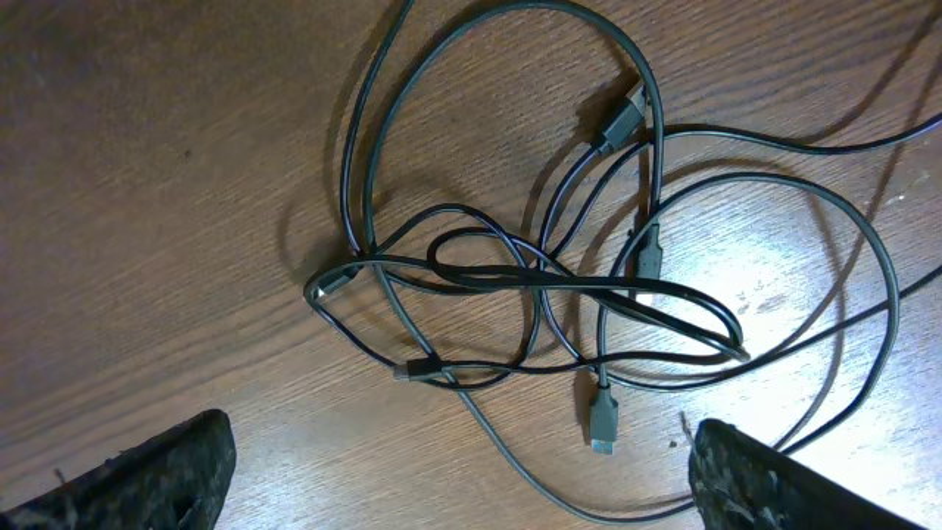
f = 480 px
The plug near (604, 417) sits 17cm from the gripper's fingertips.
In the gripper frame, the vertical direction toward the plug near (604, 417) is down.
